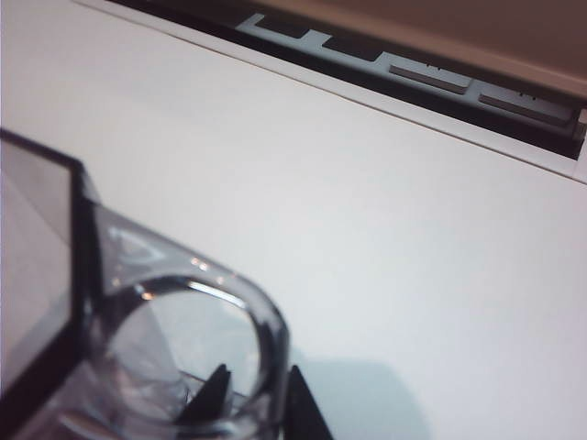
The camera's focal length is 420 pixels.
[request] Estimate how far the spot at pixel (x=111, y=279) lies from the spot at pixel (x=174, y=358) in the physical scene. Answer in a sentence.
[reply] I get 47 mm.
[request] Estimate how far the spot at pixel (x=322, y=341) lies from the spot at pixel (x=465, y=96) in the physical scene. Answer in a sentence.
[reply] I get 179 mm.
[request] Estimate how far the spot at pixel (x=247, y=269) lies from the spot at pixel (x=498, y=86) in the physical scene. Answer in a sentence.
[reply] I get 197 mm.
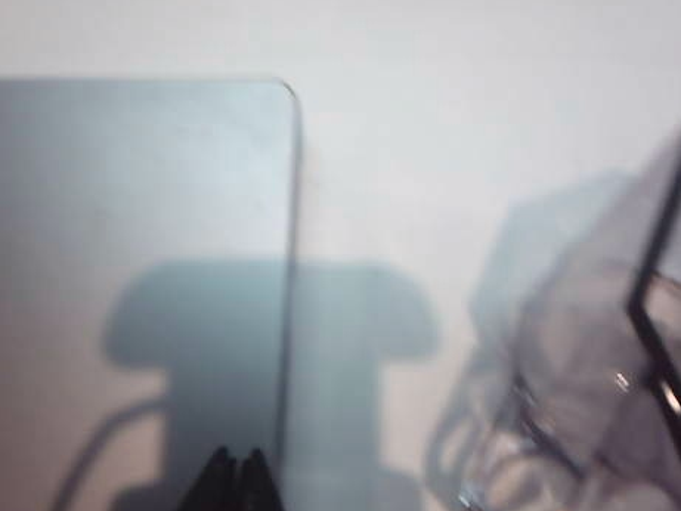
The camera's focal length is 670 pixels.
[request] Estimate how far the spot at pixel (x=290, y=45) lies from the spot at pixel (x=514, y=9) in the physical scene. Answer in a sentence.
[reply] I get 74 mm.
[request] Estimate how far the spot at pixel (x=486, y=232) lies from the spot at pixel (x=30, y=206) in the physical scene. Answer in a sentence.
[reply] I get 130 mm.
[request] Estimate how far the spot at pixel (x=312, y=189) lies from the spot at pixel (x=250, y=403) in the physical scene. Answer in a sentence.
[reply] I get 68 mm.
